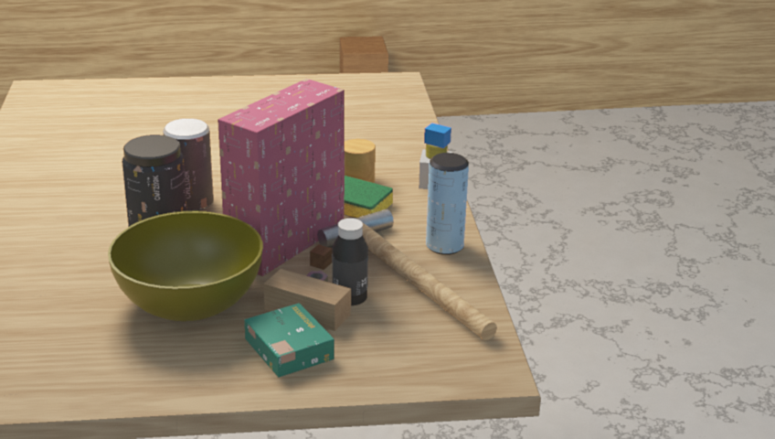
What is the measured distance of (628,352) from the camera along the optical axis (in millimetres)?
3025

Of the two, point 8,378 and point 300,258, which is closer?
point 8,378

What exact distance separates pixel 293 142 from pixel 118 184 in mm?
388

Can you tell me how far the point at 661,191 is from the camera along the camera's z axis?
12.619ft

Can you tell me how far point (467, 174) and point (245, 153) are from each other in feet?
0.982

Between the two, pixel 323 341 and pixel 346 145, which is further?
pixel 346 145

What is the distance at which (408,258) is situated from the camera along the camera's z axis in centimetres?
151.9

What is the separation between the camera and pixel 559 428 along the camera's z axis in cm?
274.3

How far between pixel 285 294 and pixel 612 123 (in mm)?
3108

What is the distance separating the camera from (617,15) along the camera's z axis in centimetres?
427.3

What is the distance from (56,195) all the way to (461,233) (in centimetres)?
61.2

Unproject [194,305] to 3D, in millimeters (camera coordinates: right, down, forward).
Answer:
(-229, 102, 1361)

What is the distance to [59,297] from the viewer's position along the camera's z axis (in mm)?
1464

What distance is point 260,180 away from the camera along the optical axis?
1.453 metres

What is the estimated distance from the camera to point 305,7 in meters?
4.061

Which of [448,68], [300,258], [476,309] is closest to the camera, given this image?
[476,309]

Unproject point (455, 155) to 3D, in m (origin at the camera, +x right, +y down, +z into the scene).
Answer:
(0.091, -0.085, 1.545)
